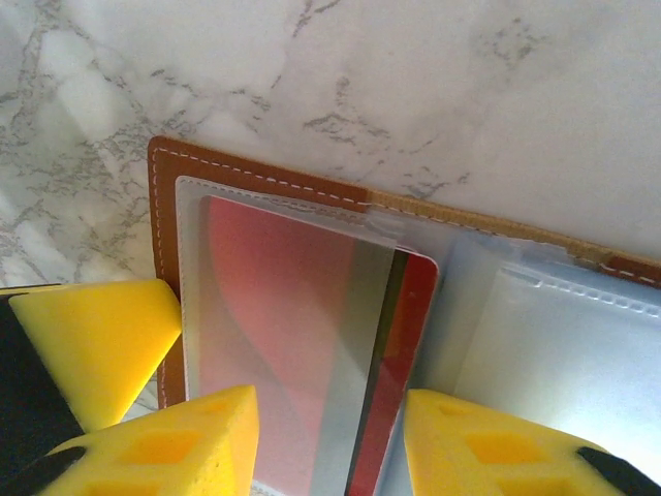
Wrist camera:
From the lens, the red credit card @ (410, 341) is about 88 millimeters away.
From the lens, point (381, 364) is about 93 millimeters away.
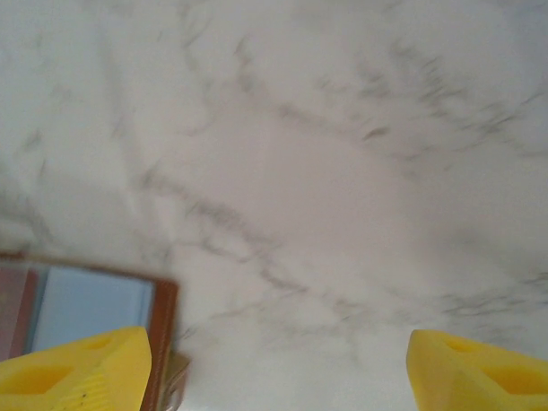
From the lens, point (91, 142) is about 232 millimeters away.
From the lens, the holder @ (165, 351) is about 202 millimeters away.
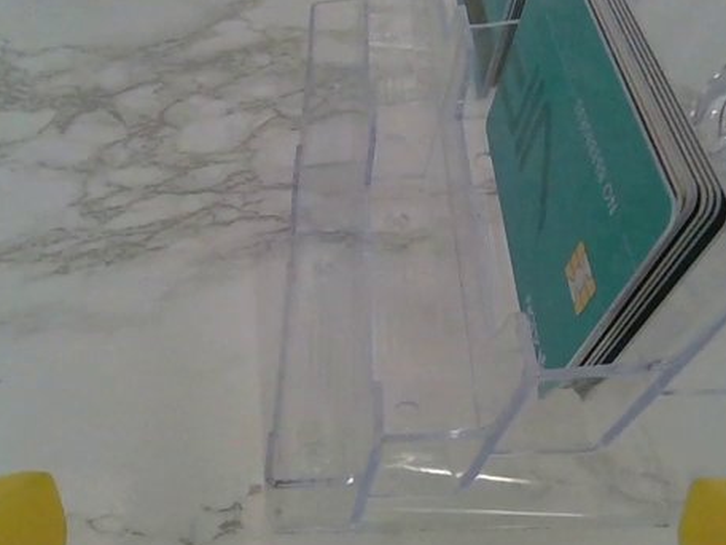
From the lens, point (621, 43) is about 106 millimeters away.
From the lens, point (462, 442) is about 167 millimeters away.
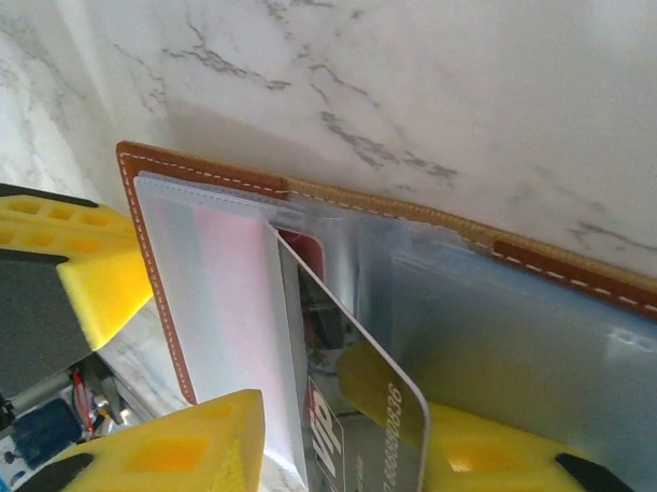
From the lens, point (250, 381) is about 121 millimeters away.
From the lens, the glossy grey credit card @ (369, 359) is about 70 millimeters away.
